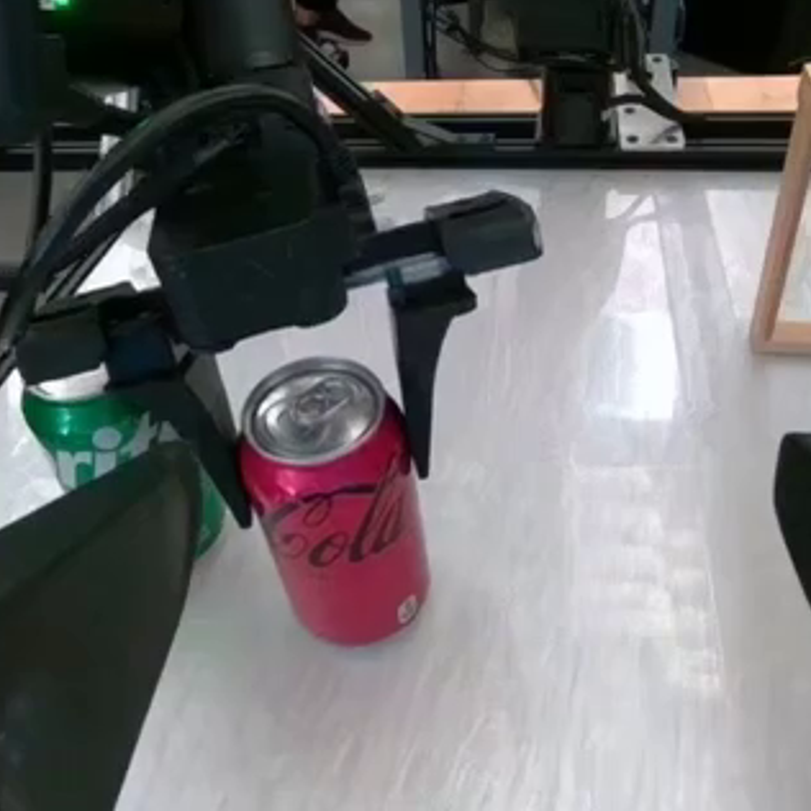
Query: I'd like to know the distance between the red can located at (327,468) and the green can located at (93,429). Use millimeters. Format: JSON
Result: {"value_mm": 112}
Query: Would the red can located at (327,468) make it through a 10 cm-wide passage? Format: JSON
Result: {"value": true}
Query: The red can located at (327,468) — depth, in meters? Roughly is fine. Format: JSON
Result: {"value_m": 0.29}
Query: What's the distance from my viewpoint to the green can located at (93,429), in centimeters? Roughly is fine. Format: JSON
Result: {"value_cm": 34}
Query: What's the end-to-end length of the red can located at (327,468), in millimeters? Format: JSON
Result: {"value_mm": 119}
